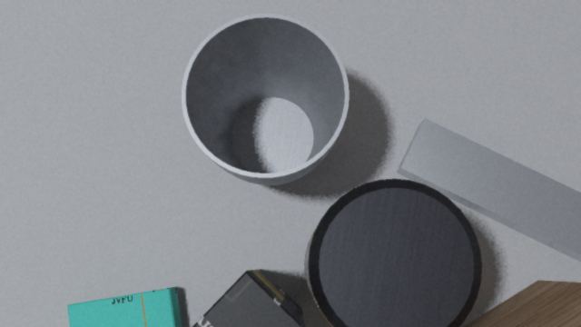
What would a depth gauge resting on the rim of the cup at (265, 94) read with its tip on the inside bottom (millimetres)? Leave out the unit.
104
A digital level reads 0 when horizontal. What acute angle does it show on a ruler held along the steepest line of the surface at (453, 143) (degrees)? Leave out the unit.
0
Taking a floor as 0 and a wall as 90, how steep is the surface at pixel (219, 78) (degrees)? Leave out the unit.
85
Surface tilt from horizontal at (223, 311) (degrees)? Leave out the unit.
0
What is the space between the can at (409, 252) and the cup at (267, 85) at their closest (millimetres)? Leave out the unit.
18
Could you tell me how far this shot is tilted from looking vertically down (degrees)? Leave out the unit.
8
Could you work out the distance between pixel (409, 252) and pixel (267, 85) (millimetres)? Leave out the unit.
148
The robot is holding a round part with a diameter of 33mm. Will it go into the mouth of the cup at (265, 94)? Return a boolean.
True
